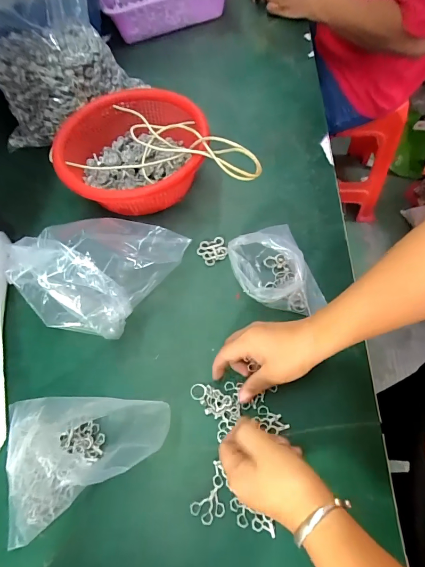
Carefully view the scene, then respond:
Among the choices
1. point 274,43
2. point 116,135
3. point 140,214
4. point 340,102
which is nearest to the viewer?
point 140,214

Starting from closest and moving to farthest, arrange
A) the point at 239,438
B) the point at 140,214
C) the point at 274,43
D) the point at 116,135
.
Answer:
the point at 239,438
the point at 140,214
the point at 116,135
the point at 274,43

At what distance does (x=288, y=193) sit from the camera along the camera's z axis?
1.747ft

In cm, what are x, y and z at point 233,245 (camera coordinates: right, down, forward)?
(2.7, -4.9, 43.8)

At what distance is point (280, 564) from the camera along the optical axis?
0.321m

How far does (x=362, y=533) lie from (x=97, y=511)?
0.841 ft

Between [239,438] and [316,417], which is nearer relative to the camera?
[239,438]

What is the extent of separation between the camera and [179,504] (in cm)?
35.0

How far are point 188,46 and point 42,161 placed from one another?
0.410 metres

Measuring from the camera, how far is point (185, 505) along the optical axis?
34.9 centimetres

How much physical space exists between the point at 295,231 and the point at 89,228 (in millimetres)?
291

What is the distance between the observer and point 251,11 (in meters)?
0.718

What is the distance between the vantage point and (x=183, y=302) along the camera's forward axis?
457 millimetres

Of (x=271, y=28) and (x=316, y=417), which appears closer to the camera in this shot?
(x=316, y=417)

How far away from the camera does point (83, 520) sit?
34.2 centimetres

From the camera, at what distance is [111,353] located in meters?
0.432

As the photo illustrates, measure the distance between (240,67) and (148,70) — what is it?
0.206 metres

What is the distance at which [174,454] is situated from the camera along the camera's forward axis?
372 mm

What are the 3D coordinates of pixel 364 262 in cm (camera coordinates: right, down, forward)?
(63.6, -8.6, 139.1)

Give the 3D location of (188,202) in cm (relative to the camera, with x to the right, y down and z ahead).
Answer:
(-3.9, -13.0, 53.4)

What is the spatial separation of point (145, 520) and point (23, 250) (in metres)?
0.317

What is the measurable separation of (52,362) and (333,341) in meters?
0.349

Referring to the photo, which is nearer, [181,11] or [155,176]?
[155,176]
